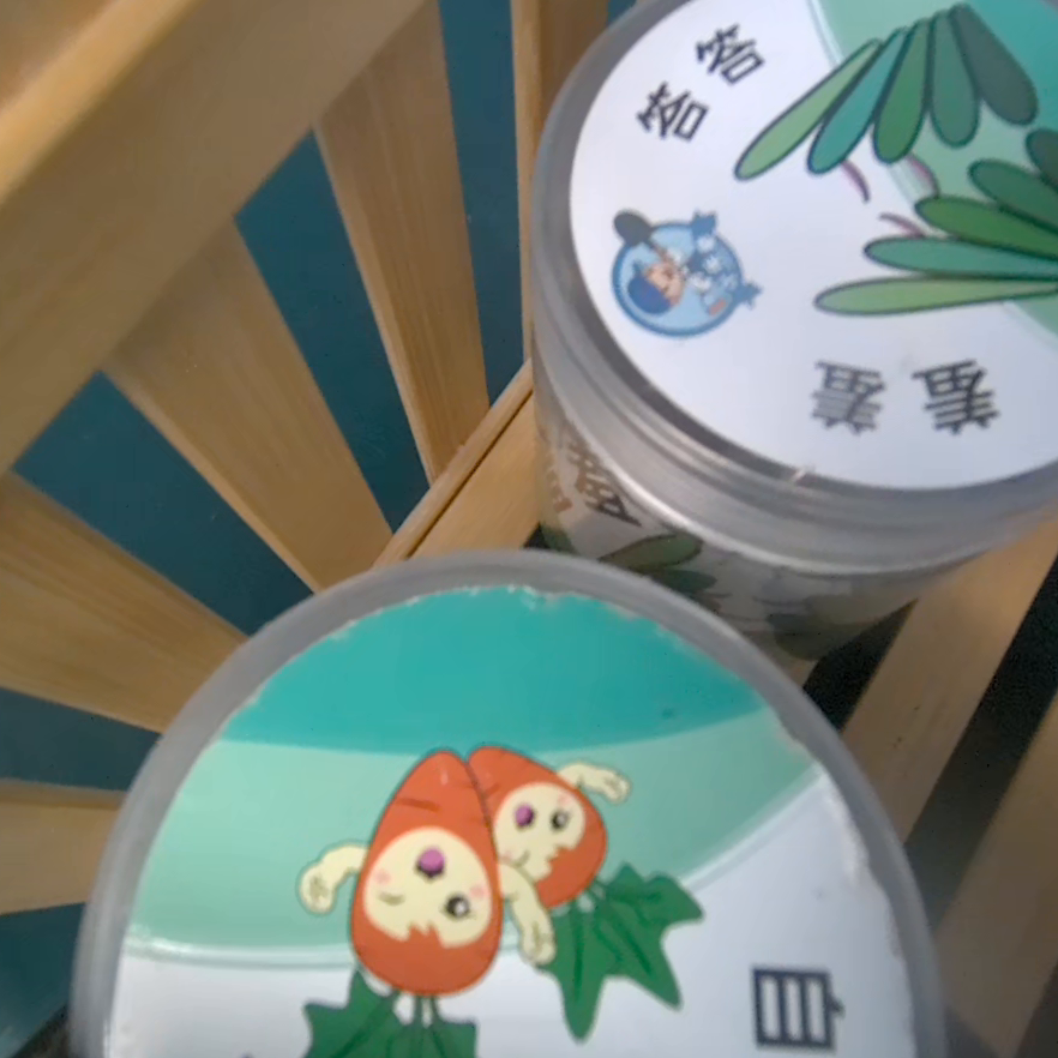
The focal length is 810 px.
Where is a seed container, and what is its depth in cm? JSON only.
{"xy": [506, 968], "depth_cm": 7.5}
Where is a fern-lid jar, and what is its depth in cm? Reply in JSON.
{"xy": [879, 218], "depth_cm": 9.7}
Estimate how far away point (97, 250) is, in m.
0.074
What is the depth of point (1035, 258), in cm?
9.4
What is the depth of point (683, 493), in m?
0.098
